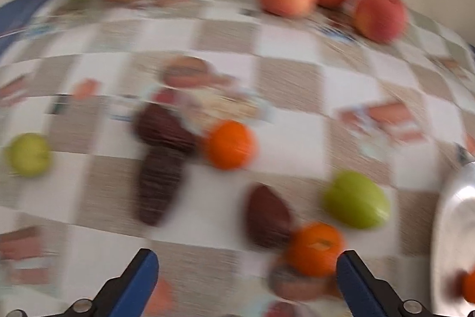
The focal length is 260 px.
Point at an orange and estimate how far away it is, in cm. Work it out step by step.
Position in the image: (229, 145)
Endpoints: (211, 162), (249, 128)
Apparent size = √((249 - 211)² + (162 - 128)²) = 51 px
Physical size ≈ 3.5 cm
Depth = focal length × physical size / apparent size = 260 × 3.5 / 51 = 17.8 cm
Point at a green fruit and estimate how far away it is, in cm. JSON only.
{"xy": [353, 199], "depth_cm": 16.0}
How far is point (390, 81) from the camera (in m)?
0.241
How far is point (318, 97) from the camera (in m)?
0.223
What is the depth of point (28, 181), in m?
0.173
